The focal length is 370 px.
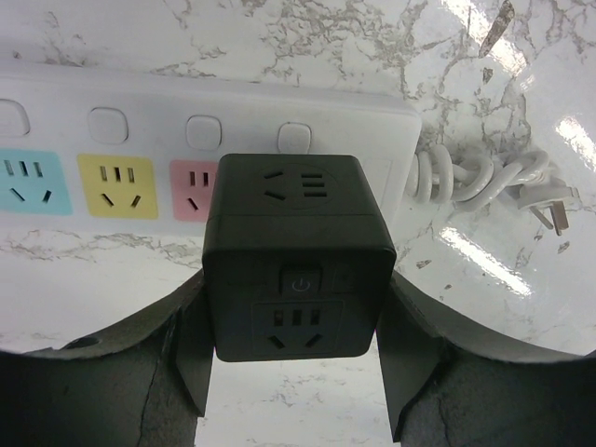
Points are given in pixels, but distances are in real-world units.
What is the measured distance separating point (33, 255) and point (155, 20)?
0.17 meters

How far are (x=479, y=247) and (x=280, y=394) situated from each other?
212mm

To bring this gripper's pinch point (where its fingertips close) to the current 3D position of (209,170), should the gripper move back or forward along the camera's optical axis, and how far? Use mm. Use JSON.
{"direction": "forward", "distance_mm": 27}

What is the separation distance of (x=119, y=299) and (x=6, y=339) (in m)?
0.10

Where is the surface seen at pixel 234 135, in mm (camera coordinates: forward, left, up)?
(169, 32, 41)

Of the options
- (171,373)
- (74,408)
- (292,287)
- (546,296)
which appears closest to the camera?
(74,408)

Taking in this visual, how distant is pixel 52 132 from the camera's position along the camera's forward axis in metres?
0.16

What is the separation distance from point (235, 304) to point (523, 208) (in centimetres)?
19.5

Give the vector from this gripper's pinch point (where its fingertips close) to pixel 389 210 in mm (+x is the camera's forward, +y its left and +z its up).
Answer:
(50, -49, 26)

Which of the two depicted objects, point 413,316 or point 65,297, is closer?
point 413,316

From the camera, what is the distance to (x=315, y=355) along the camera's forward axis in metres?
0.14

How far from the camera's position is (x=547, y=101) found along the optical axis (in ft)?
0.67

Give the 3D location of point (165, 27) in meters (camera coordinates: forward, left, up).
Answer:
(0.169, 0.064, 0.092)

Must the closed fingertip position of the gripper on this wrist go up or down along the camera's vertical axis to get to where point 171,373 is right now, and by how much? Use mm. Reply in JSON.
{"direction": "down", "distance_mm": 17}

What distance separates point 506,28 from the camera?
18.1 centimetres

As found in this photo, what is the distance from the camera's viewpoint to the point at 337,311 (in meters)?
0.12

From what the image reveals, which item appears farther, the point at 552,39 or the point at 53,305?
the point at 53,305

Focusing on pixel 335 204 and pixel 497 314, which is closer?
pixel 335 204

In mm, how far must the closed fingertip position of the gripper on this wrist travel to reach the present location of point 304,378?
206

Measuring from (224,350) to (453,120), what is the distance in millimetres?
171

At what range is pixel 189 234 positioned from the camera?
0.20 meters

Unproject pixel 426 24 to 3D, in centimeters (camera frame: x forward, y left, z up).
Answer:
(17.7, -6.0, 9.8)

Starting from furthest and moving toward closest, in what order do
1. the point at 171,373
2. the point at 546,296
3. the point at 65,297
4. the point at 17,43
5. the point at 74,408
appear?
the point at 546,296, the point at 65,297, the point at 17,43, the point at 171,373, the point at 74,408

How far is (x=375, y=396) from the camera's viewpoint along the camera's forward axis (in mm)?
343

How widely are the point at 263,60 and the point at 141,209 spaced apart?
0.10 meters

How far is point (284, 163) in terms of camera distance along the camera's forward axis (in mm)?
142

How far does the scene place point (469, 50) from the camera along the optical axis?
185 millimetres
